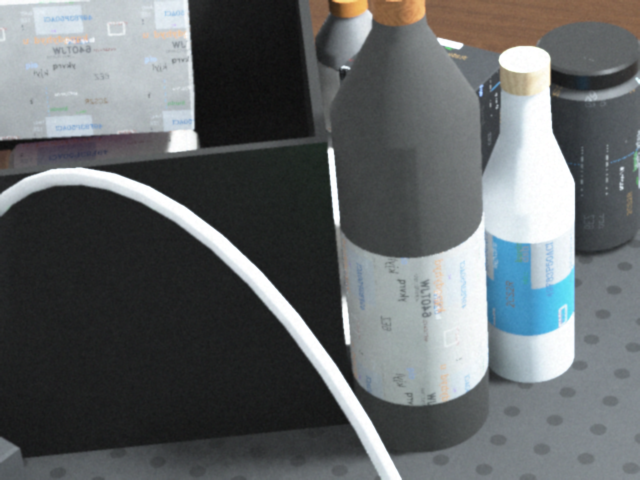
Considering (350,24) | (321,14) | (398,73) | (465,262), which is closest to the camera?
(398,73)

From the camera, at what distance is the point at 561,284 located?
117.3 centimetres

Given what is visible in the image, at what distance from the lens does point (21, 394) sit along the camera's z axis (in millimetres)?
1159

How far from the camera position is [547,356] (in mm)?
1201

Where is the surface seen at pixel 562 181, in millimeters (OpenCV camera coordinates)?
(151, -37, 1136)

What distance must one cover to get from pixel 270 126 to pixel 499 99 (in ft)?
1.047

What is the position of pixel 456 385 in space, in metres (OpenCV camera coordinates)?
(0.086, 0.091, 1.139)

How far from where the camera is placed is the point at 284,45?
1.474 meters

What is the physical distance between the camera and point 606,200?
1.291m

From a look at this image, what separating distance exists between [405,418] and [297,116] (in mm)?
419

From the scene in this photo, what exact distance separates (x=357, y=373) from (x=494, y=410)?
10.0 centimetres

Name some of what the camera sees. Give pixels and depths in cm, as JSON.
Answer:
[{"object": "jar", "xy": [597, 127], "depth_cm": 125.4}]

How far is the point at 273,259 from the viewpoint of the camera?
1.111 meters

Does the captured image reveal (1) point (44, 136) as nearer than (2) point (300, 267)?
No

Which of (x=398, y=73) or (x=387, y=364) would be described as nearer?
(x=398, y=73)

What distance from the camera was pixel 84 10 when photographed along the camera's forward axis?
1.226 meters

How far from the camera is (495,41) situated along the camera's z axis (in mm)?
3371

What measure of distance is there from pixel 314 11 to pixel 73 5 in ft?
7.607
